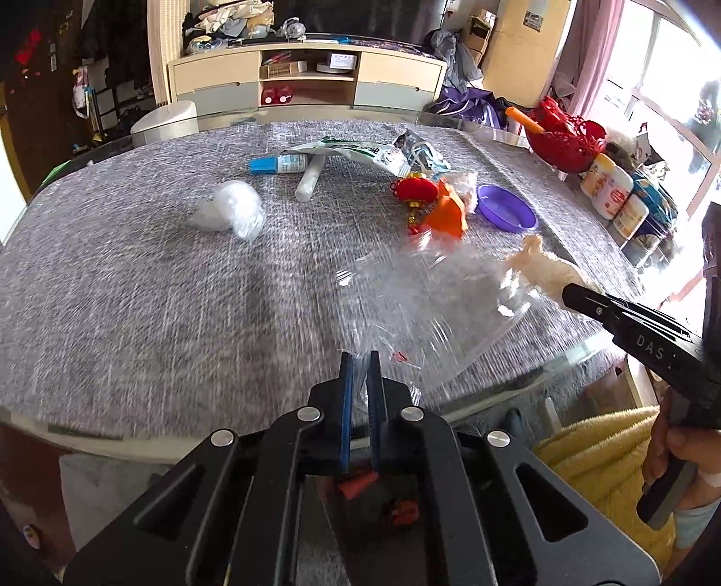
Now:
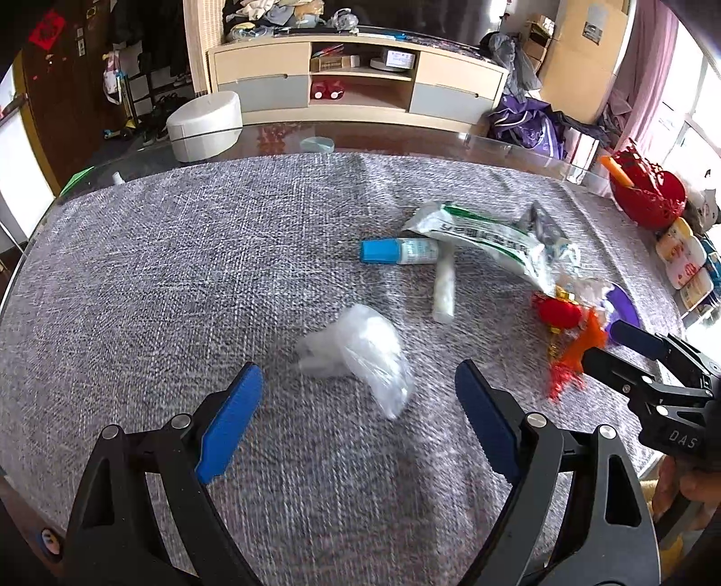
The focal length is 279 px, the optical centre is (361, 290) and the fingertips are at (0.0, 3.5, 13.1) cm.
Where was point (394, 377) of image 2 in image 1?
[246, 212]
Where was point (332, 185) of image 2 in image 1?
[245, 141]
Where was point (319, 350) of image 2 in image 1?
[209, 215]
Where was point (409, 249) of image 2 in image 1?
[283, 160]
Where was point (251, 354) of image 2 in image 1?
[168, 229]
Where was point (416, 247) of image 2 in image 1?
[289, 159]
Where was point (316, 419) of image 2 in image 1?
[199, 257]
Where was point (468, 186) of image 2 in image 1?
[357, 134]
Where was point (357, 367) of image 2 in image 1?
[224, 212]
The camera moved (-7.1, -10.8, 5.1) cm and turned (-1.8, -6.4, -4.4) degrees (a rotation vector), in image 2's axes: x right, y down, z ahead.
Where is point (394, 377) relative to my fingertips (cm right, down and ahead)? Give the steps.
Match in image 1: (246, 212)
Lens distortion: too large to triangulate
Estimated depth ≈ 13.1 cm
Right of the camera ≈ 1.6 cm
Down from the camera ≈ 4.3 cm
Offset = (right, down, depth) − fingertips = (1.6, 4.3, 13.1) − (0.0, 3.5, 13.1) = (1.6, 0.8, 0.0) cm
Between the fingers? yes
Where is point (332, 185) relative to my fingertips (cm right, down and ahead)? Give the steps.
Match in image 1: (245, 141)
Lens distortion: too large to triangulate
Estimated depth ≈ 25.0 cm
Right of the camera ≈ -2.7 cm
Down from the camera ≈ -10.0 cm
Offset = (right, down, depth) − fingertips = (-2.7, -10.0, 25.0) − (0.0, 3.5, 13.1) = (-2.7, -13.5, 11.9) cm
Between the fingers? no
